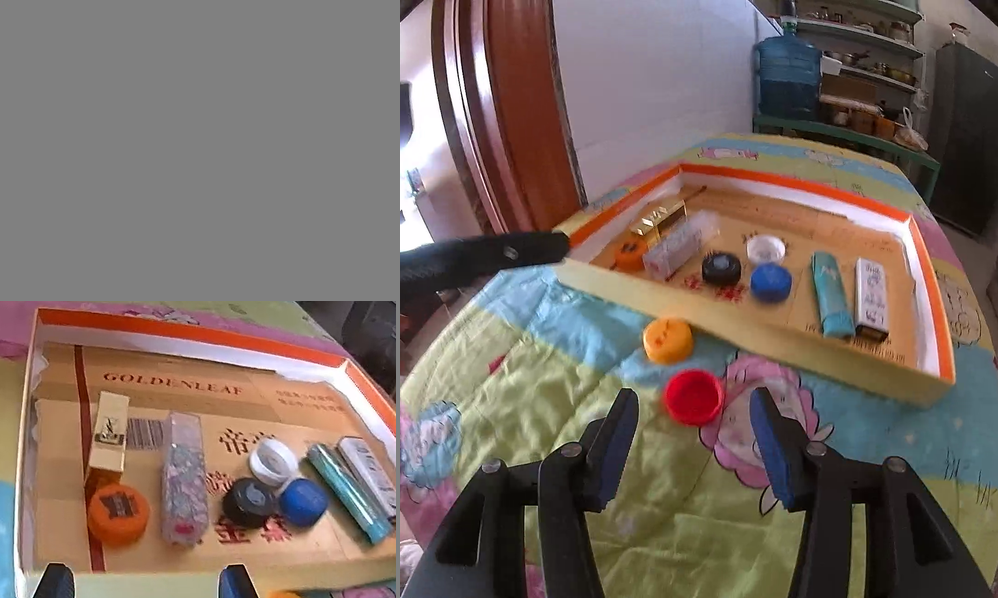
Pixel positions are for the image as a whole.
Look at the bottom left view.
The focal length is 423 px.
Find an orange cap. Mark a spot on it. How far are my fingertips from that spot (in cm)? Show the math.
Where the fingertips would meet: at (148, 575), depth: about 13.1 cm
Orange cap: at (119, 512), depth: about 19.9 cm
Forward = object depth - fingertip depth = 19.9 - 13.1 = 6.8 cm
Right of the fingertips: about -1.3 cm
Down from the fingertips: about -1.2 cm
Total distance = sqrt(forward^2 + right^2 + down^2) = sqrt(6.8^2 + (-1.3)^2 + (-1.2)^2) = 7.0 cm
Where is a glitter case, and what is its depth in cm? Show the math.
Location: (184, 479)
Edge pixels: (162, 480), (207, 480)
Apparent span = 207 - 162 = 45 px
Real span: about 2.3 cm
Distance = focal length * real span / apparent span = 423 * 2.3 / 45 = 21.6 cm
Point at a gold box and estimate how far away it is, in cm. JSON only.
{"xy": [108, 442], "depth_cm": 22.1}
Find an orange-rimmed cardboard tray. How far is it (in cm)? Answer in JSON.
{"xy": [192, 588], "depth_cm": 16.9}
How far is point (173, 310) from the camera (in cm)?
42.8
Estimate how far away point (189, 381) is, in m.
0.32
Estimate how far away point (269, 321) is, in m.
0.49
